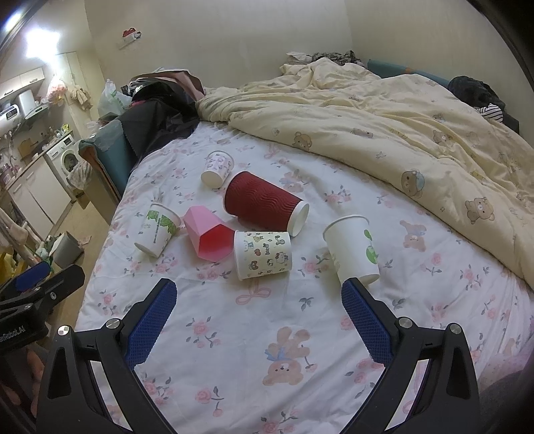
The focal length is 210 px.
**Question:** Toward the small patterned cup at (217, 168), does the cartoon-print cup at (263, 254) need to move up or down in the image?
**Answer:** up

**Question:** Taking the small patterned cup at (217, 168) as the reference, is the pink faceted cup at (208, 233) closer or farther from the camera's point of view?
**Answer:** closer

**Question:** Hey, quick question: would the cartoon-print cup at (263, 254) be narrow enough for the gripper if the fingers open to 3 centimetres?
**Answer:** no

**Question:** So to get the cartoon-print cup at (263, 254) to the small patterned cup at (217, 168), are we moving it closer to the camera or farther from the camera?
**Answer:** farther

